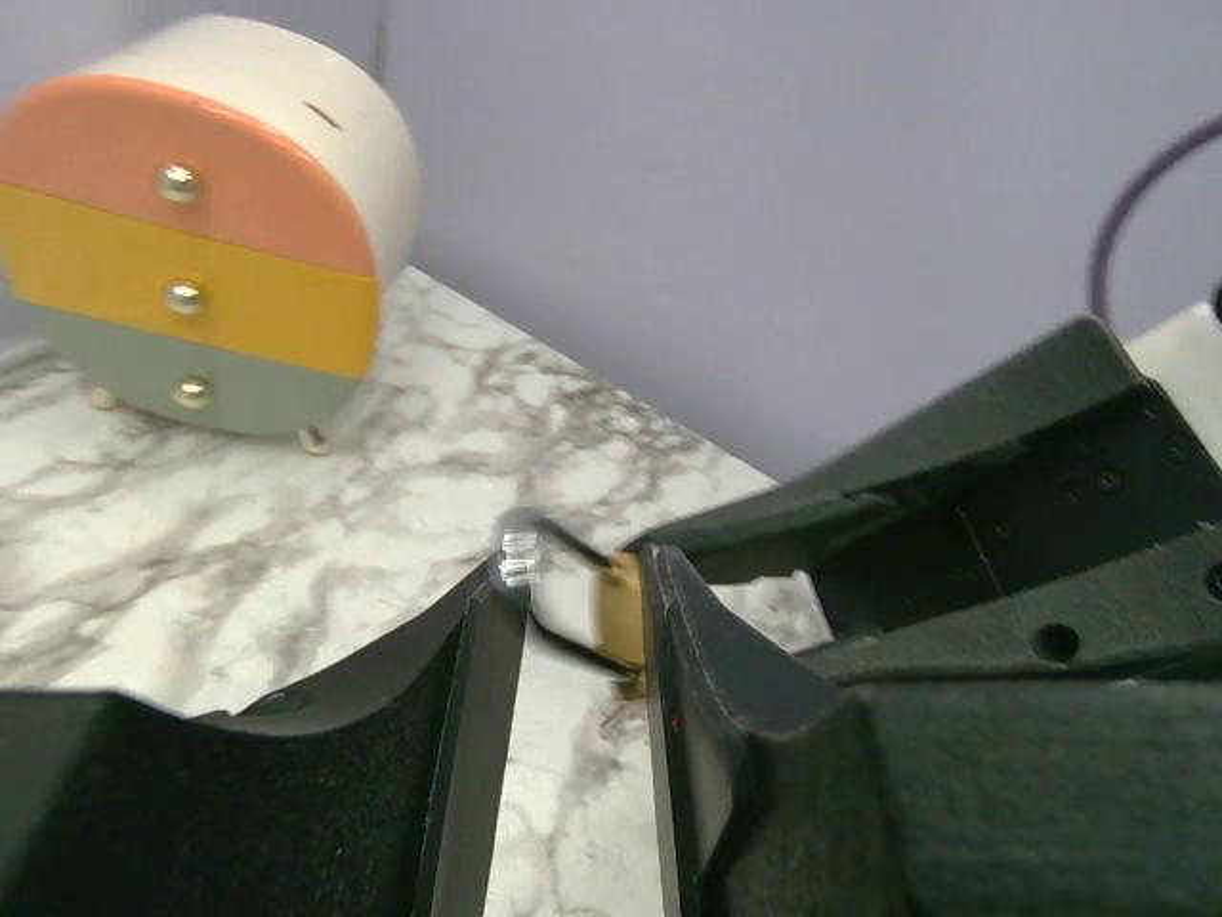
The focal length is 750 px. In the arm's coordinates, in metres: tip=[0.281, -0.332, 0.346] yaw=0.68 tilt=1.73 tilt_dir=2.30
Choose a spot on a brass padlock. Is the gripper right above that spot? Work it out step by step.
Brass padlock: pixel (623, 612)
Where the gripper would land: below the image
Error right in the image ~ 0.012 m
Error up in the image ~ -0.001 m
Image right, in the arm's axes = (cos(yaw), sin(yaw)) = (cos(0.68), sin(0.68)) = (0.778, 0.629)
Image up, in the arm's axes = (-sin(yaw), cos(yaw)) = (-0.629, 0.778)
Move = error right * image right + error up * image up = 0.012 * (0.778, 0.629) + (-0.001) * (-0.629, 0.778) = (0.010, 0.007) m
New position = tip + move = (0.281, -0.332) + (0.010, 0.007) = (0.291, -0.325) m
Length of the move = sqrt(0.010**2 + 0.007**2) = 0.012 m
Lined up (within 0.02 m)? 0.012 < 0.02, so yes
